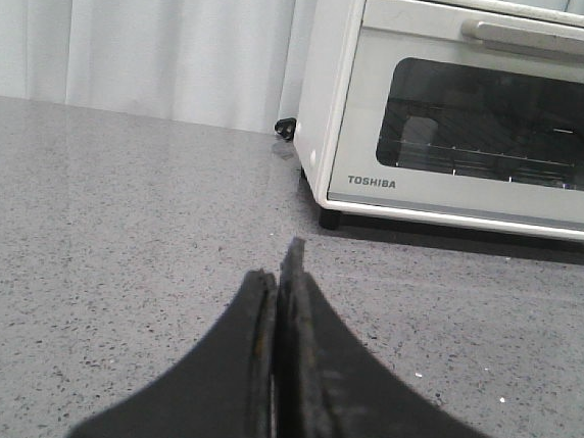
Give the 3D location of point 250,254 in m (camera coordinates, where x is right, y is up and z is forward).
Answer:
(-0.031, -0.027, 0.377)

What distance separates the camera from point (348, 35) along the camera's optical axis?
1.217 feet

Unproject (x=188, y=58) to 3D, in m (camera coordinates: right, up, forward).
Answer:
(-0.152, 0.235, 0.724)

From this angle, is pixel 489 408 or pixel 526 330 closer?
pixel 489 408

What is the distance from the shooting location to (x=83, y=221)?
0.385 m

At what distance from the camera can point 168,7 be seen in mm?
694

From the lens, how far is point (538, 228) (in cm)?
43.8

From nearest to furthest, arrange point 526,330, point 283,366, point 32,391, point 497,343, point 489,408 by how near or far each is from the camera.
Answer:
point 283,366 < point 32,391 < point 489,408 < point 497,343 < point 526,330

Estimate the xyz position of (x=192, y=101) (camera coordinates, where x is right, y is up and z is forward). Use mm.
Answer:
(-151, 178, 748)

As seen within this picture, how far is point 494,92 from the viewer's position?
0.395 meters

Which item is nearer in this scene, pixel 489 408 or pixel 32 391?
pixel 32 391

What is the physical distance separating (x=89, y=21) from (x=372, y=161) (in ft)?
1.652

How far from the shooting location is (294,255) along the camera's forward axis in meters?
0.132

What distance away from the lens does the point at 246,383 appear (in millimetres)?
72

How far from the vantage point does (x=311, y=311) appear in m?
0.098

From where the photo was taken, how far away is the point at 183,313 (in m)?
0.292

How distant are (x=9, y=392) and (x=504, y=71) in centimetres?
38.2

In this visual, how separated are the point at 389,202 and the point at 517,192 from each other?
0.109 m

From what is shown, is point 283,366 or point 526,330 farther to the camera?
point 526,330

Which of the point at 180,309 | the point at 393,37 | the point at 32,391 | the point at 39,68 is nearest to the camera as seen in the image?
the point at 32,391

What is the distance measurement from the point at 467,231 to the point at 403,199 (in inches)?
3.57

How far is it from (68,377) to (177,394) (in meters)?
0.193

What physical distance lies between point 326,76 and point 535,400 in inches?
11.47
